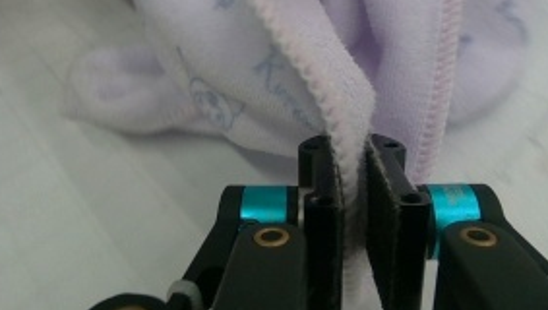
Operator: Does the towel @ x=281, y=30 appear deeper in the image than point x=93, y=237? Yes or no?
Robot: No
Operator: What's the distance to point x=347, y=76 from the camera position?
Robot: Roughly 9.9 centimetres
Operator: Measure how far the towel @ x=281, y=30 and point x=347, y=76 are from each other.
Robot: Roughly 1.9 centimetres
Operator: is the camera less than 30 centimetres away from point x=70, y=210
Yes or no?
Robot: Yes
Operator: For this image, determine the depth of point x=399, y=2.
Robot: Roughly 11.6 centimetres
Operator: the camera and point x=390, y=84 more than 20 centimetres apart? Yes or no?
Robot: No
